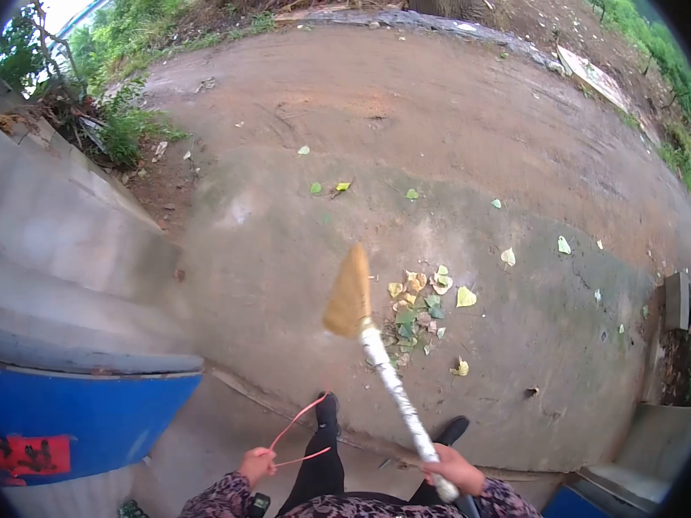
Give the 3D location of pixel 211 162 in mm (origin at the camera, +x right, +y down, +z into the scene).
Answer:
(-982, -716, 1682)

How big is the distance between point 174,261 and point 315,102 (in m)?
1.518

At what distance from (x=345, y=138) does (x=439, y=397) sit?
1602mm

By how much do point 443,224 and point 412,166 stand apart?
1.390 ft

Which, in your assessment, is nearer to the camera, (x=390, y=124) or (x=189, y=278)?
(x=189, y=278)

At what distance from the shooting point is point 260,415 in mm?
1177

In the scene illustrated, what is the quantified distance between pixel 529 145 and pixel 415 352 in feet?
5.235

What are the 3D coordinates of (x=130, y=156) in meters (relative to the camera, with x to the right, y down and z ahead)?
(-1.764, -0.856, 1.534)

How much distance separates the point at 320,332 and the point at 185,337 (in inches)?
29.11

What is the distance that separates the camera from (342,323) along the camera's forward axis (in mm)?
866

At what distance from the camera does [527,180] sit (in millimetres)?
1379

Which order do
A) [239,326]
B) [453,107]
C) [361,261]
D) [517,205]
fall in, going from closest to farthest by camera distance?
[361,261] → [239,326] → [517,205] → [453,107]

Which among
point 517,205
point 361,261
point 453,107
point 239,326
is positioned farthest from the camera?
point 453,107

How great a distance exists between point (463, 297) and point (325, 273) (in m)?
0.673

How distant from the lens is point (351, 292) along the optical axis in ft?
2.794

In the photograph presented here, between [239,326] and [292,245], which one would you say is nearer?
[239,326]

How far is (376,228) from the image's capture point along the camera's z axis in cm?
135.3

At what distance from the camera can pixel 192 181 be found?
64.69 inches

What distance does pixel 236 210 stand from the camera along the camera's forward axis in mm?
1466

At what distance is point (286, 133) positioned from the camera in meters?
1.699

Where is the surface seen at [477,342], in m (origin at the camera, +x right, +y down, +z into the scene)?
(0.624, 0.394, 1.100)

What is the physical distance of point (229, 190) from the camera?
1.545 meters

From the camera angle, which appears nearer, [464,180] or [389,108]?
[464,180]
